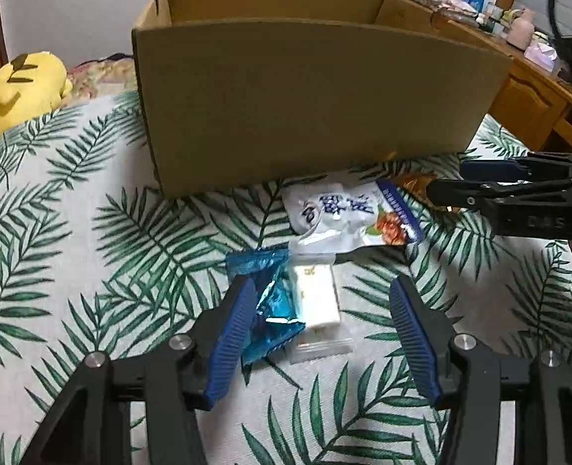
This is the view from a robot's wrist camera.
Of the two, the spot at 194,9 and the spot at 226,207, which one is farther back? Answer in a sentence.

Of the spot at 194,9 and the spot at 226,207, the one sitting further away is the spot at 194,9.

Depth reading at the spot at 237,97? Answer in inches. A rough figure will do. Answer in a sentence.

The estimated depth of the spot at 237,97 from the camera is 6 inches.

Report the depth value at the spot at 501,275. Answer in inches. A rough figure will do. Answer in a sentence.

The spot at 501,275 appears at a camera distance of 8 inches.

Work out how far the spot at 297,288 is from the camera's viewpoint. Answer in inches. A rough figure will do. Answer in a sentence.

The depth of the spot at 297,288 is 6 inches.

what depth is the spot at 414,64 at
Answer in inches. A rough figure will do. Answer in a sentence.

From the viewpoint of this photo, the spot at 414,64 is 7 inches away.

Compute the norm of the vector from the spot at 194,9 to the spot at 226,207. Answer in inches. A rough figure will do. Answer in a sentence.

As the crow flies, the spot at 194,9 to the spot at 226,207 is 10 inches.

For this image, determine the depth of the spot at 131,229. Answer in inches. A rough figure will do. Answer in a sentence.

The distance from the camera to the spot at 131,229 is 8 inches.

